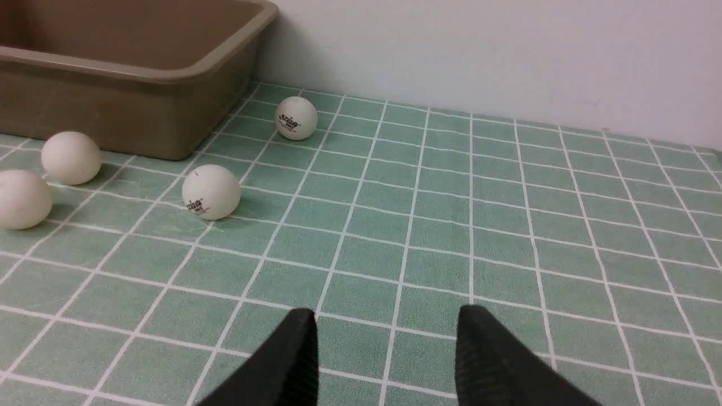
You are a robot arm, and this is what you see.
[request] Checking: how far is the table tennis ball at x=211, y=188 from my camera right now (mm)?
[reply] 356 millimeters
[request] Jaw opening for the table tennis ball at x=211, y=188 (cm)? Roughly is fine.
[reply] 4 centimeters
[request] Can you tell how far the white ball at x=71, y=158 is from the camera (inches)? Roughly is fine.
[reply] 15 inches
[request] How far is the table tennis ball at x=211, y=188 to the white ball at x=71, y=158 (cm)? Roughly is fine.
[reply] 11 centimeters
